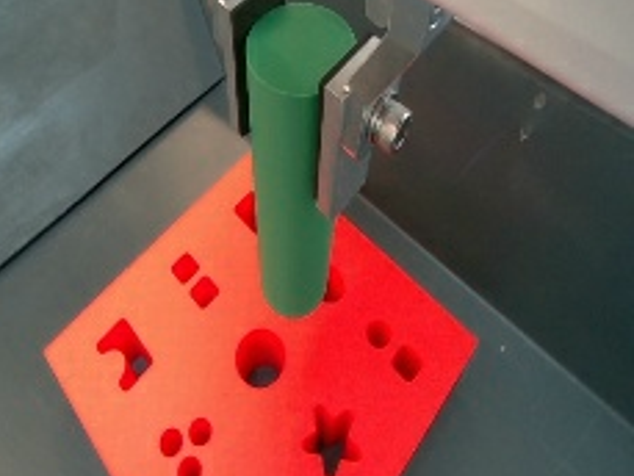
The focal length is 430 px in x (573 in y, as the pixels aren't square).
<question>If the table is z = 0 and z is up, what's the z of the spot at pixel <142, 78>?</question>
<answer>1.4 inches</answer>
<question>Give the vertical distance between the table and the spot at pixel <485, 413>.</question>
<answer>0.0 inches</answer>
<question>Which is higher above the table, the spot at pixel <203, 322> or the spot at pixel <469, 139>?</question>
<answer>The spot at pixel <469, 139></answer>
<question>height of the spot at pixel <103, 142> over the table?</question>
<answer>0.8 inches</answer>
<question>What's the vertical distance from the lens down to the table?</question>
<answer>13.3 inches</answer>
